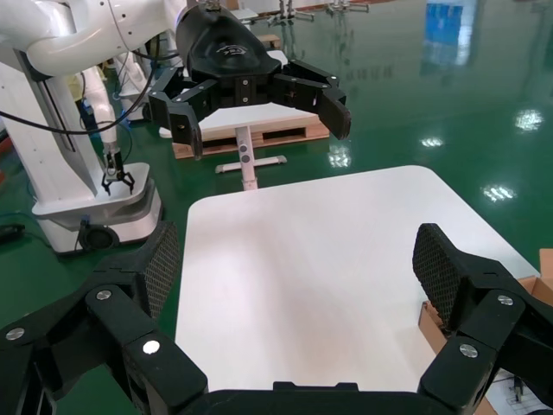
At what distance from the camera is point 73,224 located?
1645mm

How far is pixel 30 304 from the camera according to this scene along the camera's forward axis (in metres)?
1.55

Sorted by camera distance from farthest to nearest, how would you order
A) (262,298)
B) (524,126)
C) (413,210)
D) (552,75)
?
(552,75), (524,126), (413,210), (262,298)

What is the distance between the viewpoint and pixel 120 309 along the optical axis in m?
0.09

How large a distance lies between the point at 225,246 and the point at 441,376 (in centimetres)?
64.0

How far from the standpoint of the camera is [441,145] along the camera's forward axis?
6.901 ft

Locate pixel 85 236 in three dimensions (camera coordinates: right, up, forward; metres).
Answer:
(-0.849, -0.129, 1.670)

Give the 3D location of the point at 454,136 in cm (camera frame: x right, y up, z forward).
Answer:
(103.9, 41.5, 219.1)

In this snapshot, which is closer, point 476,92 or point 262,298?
point 262,298

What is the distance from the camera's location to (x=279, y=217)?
0.77 meters

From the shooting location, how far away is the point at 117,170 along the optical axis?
1658 mm

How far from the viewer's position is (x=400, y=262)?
64.8cm

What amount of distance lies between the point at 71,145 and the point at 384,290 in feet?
4.43

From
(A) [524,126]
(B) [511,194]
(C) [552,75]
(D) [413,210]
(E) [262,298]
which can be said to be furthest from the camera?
(C) [552,75]

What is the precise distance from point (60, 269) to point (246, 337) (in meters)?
1.54

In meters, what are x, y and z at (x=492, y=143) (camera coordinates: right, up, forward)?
(1.197, 0.356, 2.077)

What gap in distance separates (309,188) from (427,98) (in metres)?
2.20

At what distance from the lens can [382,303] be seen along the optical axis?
57.7cm

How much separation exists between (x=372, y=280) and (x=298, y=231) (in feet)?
0.59

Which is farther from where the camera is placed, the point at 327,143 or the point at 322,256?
the point at 327,143

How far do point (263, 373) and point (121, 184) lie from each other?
1.44m

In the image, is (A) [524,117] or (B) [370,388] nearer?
(B) [370,388]

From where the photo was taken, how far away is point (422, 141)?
217.5cm
